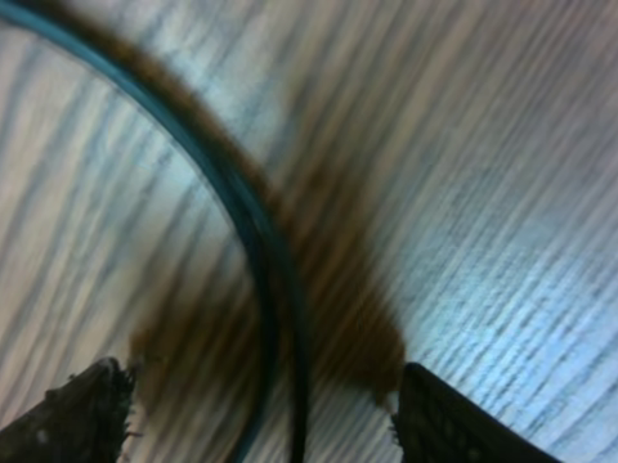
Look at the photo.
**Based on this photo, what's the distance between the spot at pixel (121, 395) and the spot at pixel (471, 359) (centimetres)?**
about 7.9 cm

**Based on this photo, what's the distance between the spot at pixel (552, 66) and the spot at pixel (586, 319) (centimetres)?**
about 5.6 cm

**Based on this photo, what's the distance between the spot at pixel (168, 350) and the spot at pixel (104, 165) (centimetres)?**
about 4.8 cm

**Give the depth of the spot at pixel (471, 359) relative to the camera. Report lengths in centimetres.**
about 10.2 cm

